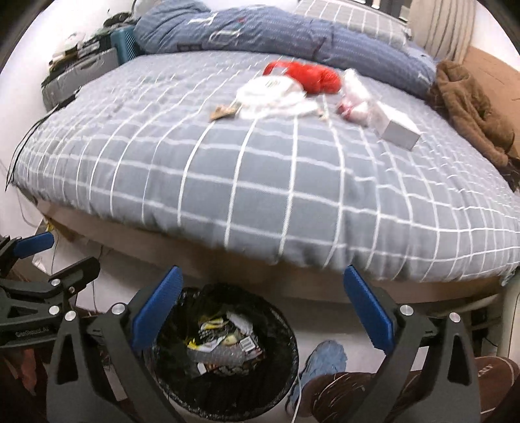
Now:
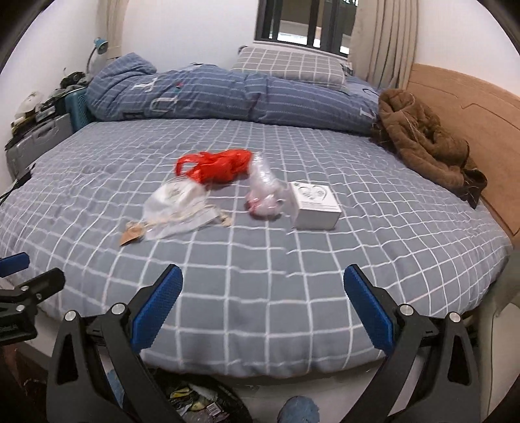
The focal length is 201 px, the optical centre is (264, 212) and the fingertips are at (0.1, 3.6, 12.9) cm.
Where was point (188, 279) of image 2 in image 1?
[300, 148]
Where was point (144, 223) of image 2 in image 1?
[237, 104]
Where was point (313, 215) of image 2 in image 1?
[399, 130]
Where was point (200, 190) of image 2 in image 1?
[297, 87]
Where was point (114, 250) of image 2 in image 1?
[202, 124]
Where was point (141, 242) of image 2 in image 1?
[235, 120]
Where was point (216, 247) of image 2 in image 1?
[321, 131]
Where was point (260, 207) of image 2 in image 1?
[355, 111]
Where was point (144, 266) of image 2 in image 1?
[247, 135]
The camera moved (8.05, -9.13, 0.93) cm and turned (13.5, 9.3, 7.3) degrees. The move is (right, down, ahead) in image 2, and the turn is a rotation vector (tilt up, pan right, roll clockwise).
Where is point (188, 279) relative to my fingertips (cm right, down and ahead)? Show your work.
Same point in image 1: (300, 148)
Lens distortion: too large to triangulate
Estimated depth ≈ 19.6 cm
Right of the camera ≈ -8.2 cm
Down from the camera ≈ 7.2 cm
Offset = (right, down, depth) - fingertips = (-8.2, 7.2, 19.6) - (0.1, 3.6, 12.9) = (-8.3, 3.6, 6.7) cm
Between the fingers? no
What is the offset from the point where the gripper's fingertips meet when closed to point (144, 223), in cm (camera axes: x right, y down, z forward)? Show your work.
Same point in image 1: (237, 104)
Lens distortion: too large to triangulate
Estimated depth ≈ 25.2 cm
Right of the camera ≈ -17.4 cm
Down from the camera ≈ 1.7 cm
Offset = (right, down, depth) - fingertips = (-17.4, 1.7, 25.2) - (0.1, 3.6, 12.9) = (-17.5, -1.9, 12.3) cm
Between the fingers? no
